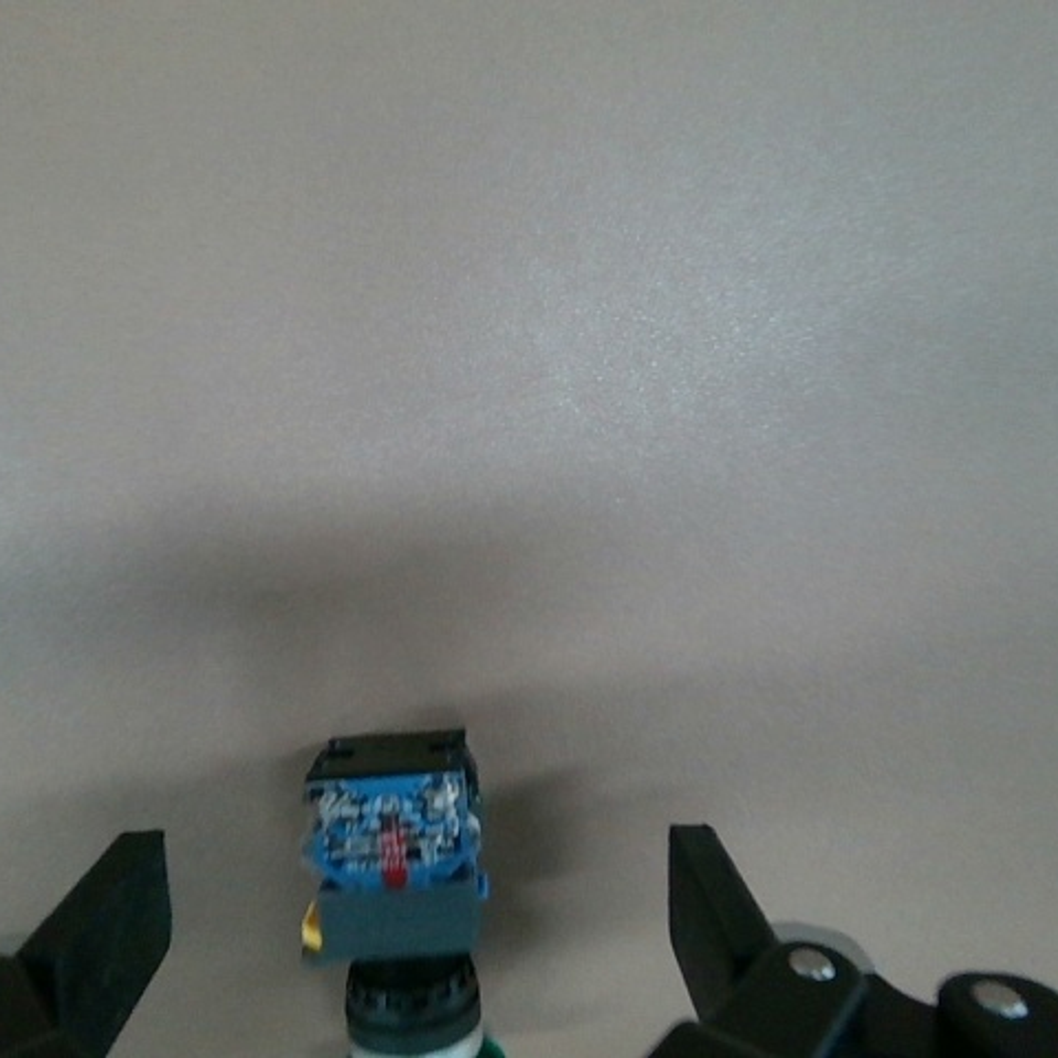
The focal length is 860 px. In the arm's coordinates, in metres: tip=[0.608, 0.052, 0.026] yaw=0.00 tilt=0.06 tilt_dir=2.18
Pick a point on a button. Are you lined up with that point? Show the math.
Button: at (397, 882)
Spot straight below the gripper: (421, 827)
Offset right in the picture ≈ -0.005 m
Offset up in the picture ≈ -0.011 m
Picture right, in the arm's axes = (cos(yaw), sin(yaw)) = (cos(0.00), sin(0.00)) = (1.000, 0.000)
Picture up, in the arm's axes = (-sin(yaw), cos(yaw)) = (0.000, 1.000)
Move = offset right × picture right + offset up × picture up = -0.005 × (1.000, 0.000) + (-0.011) × (0.000, 1.000) = (-0.005, -0.011) m
Target = tip + move = (0.608, 0.052) + (-0.005, -0.011) = (0.603, 0.041) m
Distance to move = √((-0.005)² + (-0.011)²) = 0.012 m
Lined up (within 0.02 m)? 0.012 < 0.02, so yes
